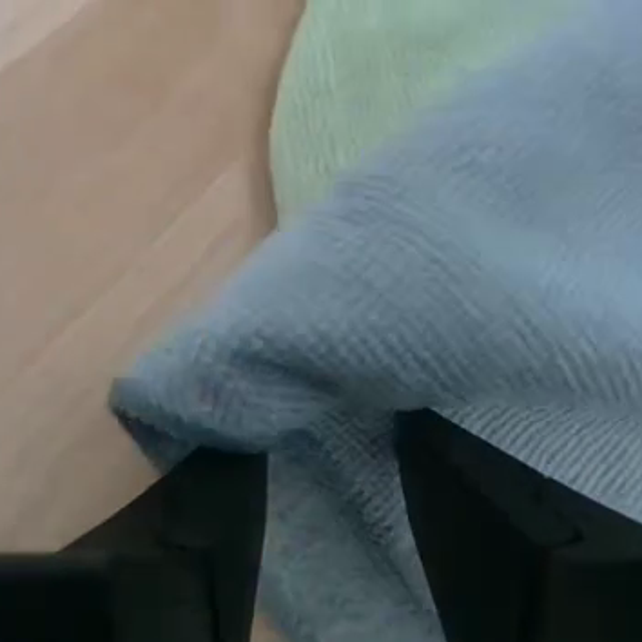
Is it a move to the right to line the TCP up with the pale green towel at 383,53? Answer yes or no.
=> yes
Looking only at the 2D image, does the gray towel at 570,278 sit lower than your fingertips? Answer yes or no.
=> No.
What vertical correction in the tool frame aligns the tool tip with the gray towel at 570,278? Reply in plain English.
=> Roughly 0.026 meters up.
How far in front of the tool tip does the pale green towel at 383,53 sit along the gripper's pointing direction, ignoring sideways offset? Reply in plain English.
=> About 0.050 meters along the axis.
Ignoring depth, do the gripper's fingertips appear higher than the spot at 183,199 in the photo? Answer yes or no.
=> No.
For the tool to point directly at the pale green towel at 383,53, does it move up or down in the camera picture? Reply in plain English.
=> I'd say up.
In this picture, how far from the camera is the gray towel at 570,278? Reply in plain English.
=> About 0.114 meters.
